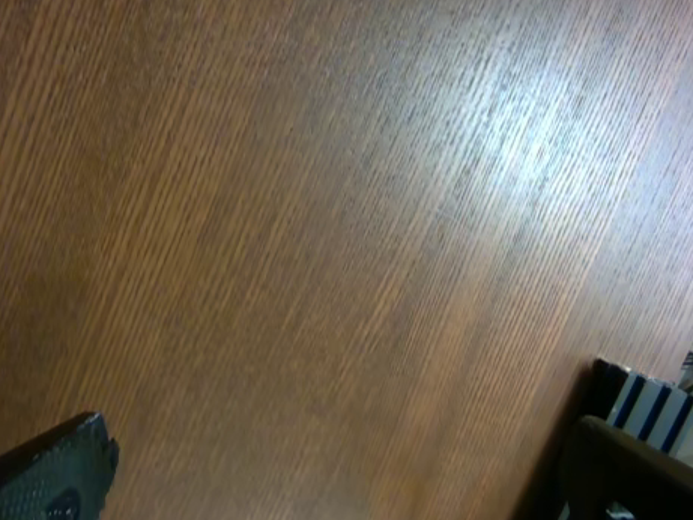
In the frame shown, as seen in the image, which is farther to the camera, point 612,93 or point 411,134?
point 612,93

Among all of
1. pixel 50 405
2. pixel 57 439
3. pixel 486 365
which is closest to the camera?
pixel 57 439

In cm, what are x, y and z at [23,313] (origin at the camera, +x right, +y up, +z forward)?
(-12.6, -2.1, 18.6)

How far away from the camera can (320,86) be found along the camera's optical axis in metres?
0.200

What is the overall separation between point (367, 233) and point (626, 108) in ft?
0.477

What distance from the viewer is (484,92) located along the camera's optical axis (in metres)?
0.220

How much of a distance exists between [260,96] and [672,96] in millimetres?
208

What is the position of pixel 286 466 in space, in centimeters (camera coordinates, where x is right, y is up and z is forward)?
(-2.9, -9.9, 23.1)

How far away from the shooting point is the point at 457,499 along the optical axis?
0.264 metres

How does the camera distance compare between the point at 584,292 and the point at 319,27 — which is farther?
the point at 584,292

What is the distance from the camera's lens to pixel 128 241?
0.192 m

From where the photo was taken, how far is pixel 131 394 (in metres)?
0.204

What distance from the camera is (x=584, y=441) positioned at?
0.293 ft

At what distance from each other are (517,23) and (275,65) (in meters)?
0.111

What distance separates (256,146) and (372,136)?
0.163 ft

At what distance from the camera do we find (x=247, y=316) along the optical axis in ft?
0.692

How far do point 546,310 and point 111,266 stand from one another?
0.208 m

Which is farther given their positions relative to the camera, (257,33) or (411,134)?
(411,134)

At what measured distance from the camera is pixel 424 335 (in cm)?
23.7

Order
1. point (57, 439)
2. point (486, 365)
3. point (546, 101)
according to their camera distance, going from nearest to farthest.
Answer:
point (57, 439)
point (546, 101)
point (486, 365)

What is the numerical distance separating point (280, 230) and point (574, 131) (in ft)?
0.493

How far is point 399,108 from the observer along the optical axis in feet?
0.691

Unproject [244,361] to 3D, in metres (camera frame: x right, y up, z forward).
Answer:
(-0.045, -0.045, 0.215)
